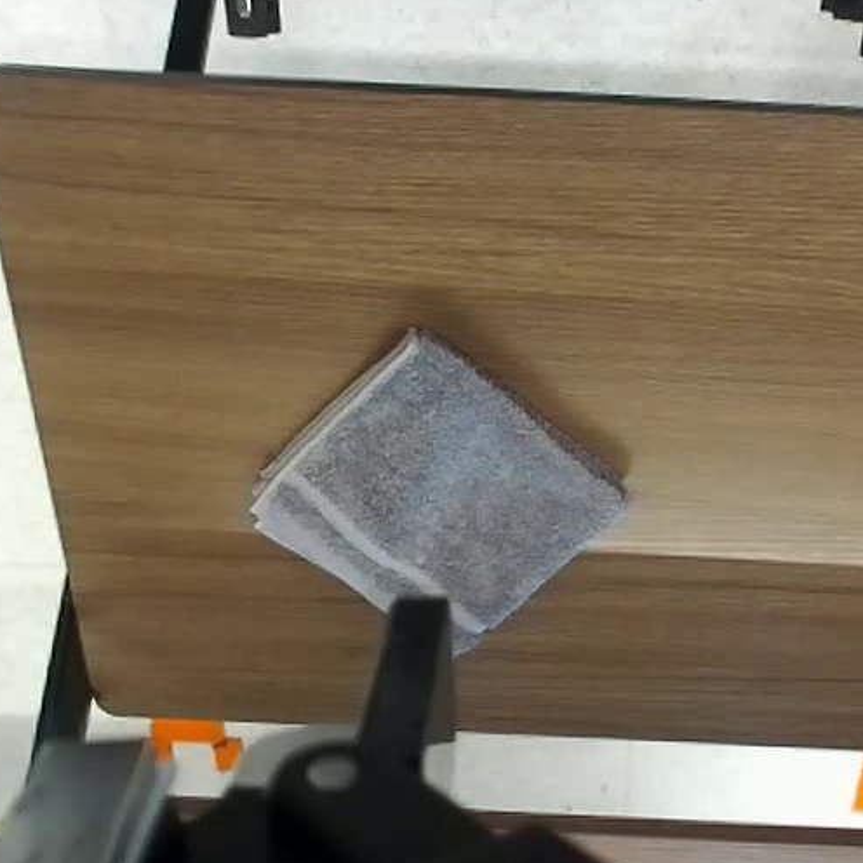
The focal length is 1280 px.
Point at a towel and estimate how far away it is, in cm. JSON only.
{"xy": [427, 493], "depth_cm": 73.3}
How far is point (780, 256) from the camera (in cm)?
68.0
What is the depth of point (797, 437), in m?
0.74
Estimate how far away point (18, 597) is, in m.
1.77
